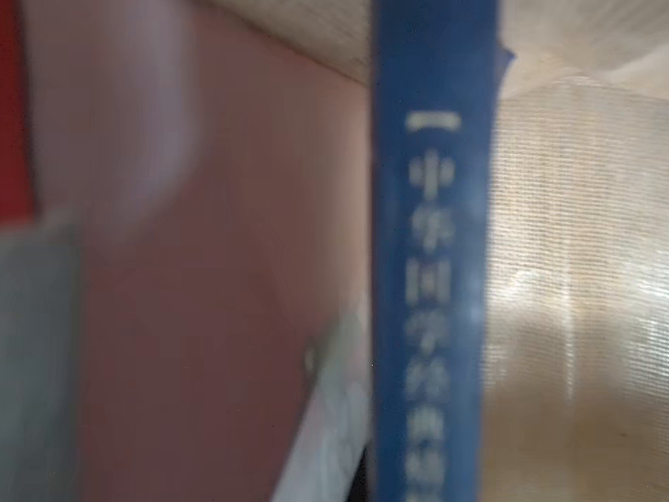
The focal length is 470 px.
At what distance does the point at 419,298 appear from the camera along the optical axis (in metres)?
0.047

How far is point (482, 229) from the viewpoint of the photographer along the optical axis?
45 mm

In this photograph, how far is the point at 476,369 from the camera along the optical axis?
0.162 ft

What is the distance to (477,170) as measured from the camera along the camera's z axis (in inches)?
1.73

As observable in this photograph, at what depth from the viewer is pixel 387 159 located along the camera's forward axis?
4.3cm

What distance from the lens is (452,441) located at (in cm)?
5.3

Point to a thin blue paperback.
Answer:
(433, 211)

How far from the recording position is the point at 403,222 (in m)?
0.045
